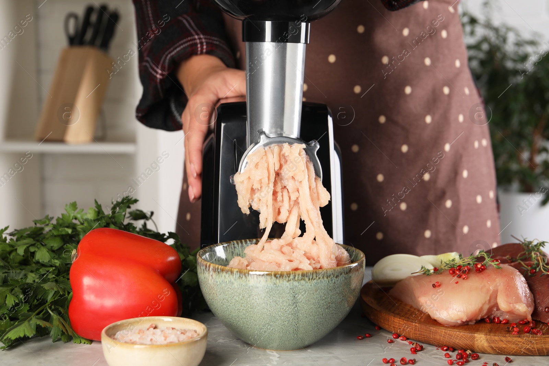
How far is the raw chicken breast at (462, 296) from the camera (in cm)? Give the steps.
Edge pixels: (389, 294), (527, 283)
Physical span: about 18.5 cm
Apparent span = sqrt((527 - 389)^2 + (294 - 283)^2) = 138 px
Focal length: about 490 px
Distance from the camera = focal length * physical span / apparent span = 490 * 18.5 / 138 = 65.7 cm
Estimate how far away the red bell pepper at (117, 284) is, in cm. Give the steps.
Edge pixels: (69, 271), (180, 271)
Physical span: about 14.8 cm
Apparent span = 180 - 69 = 111 px
Distance from the camera = focal length * physical span / apparent span = 490 * 14.8 / 111 = 65.3 cm
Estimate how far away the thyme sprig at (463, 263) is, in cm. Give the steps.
Edge pixels: (415, 272), (490, 256)
Physical span: about 11.4 cm
Apparent span = sqrt((490 - 415)^2 + (272 - 256)^2) = 77 px
Distance from the camera = focal length * physical span / apparent span = 490 * 11.4 / 77 = 72.5 cm
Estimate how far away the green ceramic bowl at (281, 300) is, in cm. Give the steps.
Edge pixels: (197, 275), (361, 287)
Physical span: about 19.4 cm
Apparent span = sqrt((361 - 197)^2 + (287 - 275)^2) = 164 px
Distance from the camera = focal length * physical span / apparent span = 490 * 19.4 / 164 = 58.0 cm
